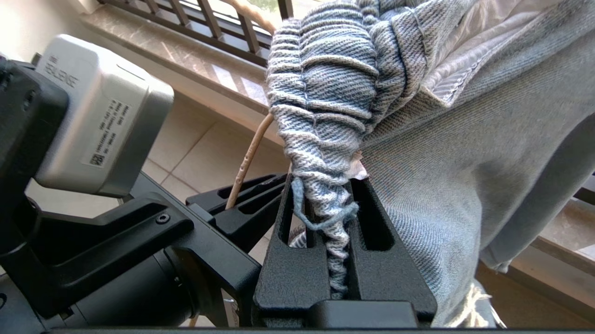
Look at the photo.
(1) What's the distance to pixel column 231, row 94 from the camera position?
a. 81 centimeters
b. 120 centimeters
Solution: a
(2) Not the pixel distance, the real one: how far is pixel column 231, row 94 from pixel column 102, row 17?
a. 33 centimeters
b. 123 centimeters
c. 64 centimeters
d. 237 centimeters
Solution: c
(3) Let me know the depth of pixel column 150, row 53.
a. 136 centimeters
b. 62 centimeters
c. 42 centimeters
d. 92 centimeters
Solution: d
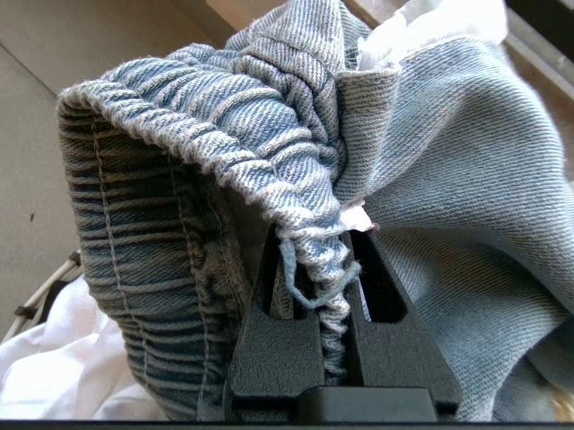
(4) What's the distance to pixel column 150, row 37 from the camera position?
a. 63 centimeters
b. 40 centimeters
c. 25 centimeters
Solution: a
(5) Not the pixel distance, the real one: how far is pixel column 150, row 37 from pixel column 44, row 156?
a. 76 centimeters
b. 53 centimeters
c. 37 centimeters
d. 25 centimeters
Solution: d
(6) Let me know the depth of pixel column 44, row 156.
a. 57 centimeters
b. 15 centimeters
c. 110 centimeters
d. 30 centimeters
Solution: a
